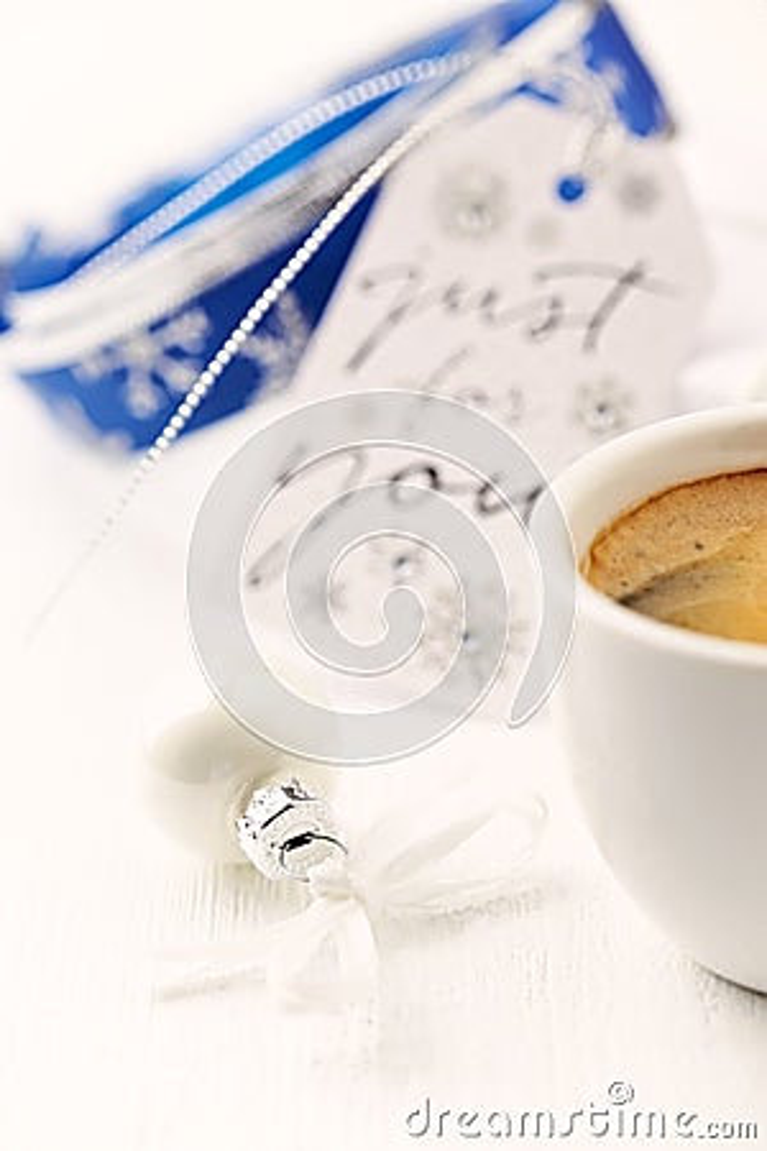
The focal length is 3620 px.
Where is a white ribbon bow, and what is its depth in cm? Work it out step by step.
Position in the image: (377, 888)
Edges: (167, 996), (540, 801)
Span in the image = sqrt((540 - 167)^2 + (996 - 801)^2) = 421 px
Actual span: about 4.7 cm
Depth = focal length * actual span / span in the image = 3620 * 4.7 / 421 = 40.4 cm
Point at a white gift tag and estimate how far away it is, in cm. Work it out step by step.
Position in the image: (492, 349)
Edges: (338, 691), (614, 129)
Span in the image = sqrt((614 - 338)^2 + (691 - 129)^2) = 626 px
Actual span: about 8.5 cm
Depth = focal length * actual span / span in the image = 3620 * 8.5 / 626 = 49.2 cm
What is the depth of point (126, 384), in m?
0.508
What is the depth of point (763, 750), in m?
0.363
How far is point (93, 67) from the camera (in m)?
0.668
